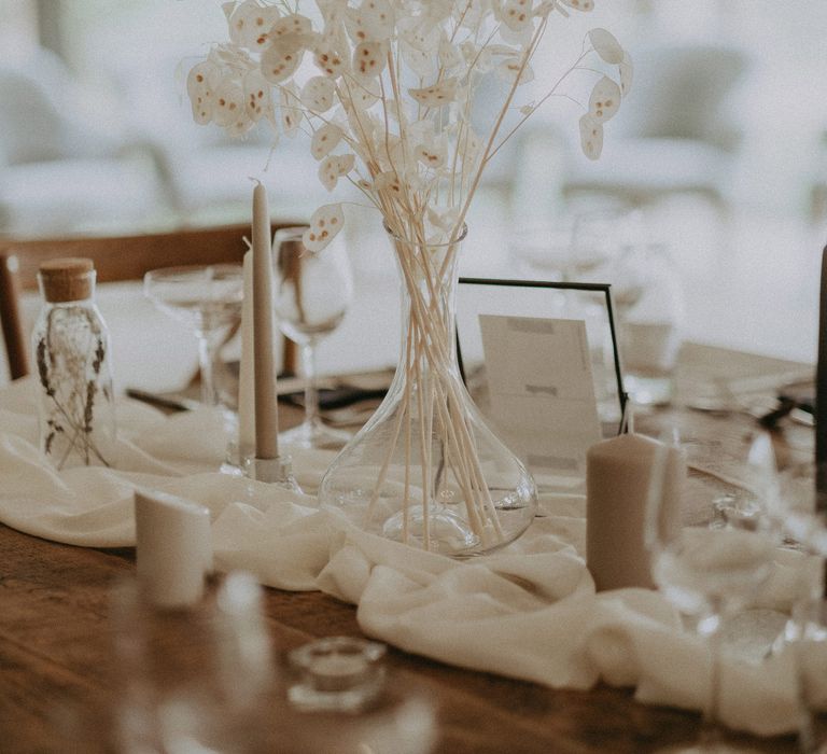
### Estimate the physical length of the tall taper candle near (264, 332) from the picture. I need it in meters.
Around 0.222 meters, longest side.

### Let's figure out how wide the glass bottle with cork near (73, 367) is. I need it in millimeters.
Roughly 61 millimeters.

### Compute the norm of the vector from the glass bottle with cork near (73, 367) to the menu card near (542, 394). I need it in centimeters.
Looks like 40.2 centimeters.

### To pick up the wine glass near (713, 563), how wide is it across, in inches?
It's about 2.9 inches across.

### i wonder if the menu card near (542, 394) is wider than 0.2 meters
No

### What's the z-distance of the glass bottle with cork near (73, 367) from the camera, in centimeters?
166.6 centimeters from the camera.

